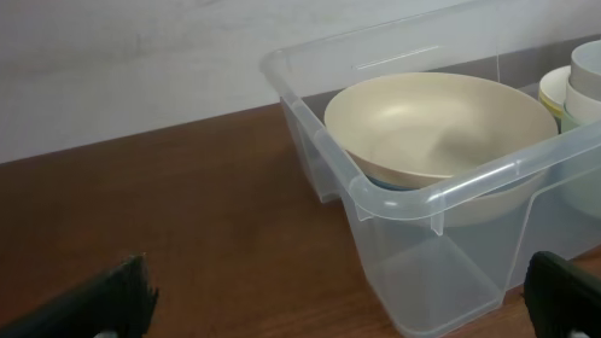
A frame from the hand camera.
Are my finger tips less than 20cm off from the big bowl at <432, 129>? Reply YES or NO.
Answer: NO
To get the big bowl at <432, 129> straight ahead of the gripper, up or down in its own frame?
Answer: down
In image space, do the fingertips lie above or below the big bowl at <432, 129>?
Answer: below
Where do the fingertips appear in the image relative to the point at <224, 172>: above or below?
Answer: below
